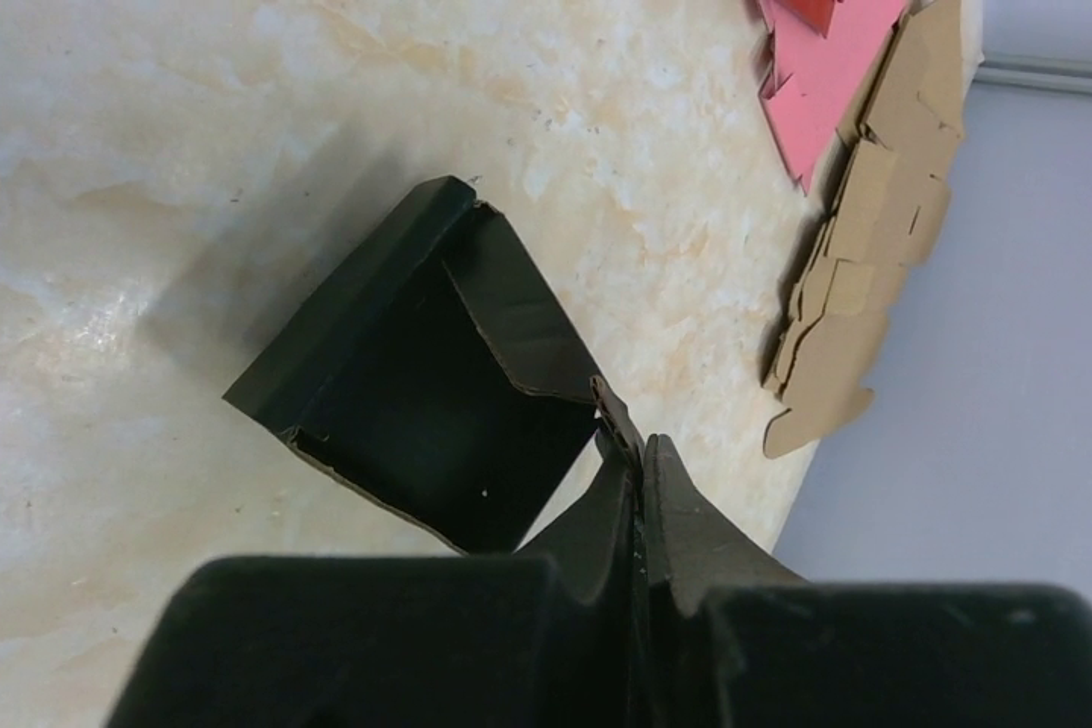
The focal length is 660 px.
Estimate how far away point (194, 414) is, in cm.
17.3
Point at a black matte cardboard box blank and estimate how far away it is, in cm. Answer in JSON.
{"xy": [420, 378], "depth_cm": 19.6}
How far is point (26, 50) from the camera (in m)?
0.125
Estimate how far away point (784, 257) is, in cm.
46.8
